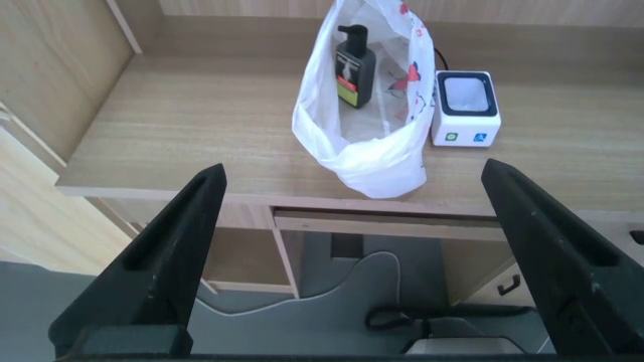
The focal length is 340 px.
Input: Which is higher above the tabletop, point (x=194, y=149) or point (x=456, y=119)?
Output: point (x=456, y=119)
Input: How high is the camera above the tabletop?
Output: approx. 421mm
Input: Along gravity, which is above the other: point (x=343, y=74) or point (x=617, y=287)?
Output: point (x=617, y=287)
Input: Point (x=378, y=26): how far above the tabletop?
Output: approx. 89mm
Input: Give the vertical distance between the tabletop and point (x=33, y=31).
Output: approx. 140mm
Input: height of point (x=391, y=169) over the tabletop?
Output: approx. 69mm
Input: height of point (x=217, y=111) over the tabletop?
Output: approx. 0mm
